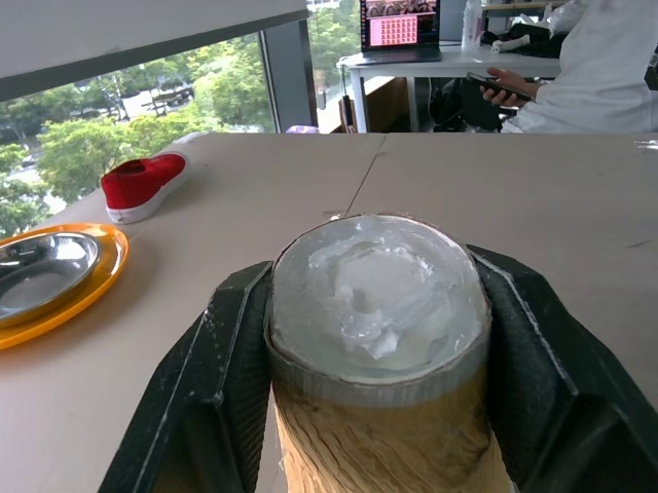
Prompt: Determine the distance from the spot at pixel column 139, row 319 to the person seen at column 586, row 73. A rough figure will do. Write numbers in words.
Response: one thousand forty millimetres

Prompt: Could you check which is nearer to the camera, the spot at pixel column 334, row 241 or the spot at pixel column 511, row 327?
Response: the spot at pixel column 511, row 327

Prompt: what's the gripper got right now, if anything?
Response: a tan, wood-textured cylinder with a whitish translucent top

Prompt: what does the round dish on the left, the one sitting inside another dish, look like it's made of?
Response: shiny metal, probably stainless steel

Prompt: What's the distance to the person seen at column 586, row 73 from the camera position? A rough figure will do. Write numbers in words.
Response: nine hundred five millimetres

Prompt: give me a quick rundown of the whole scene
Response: A gripper is over a light-coloured table, holding a tan cylinder with a whitish, translucent top. On the left of the table there's a red and white shoe-like item and a metal dish sitting in an orange one, next to windows looking out on trees. Behind the table, someone in white is holding a phone near another desk with an open laptop.

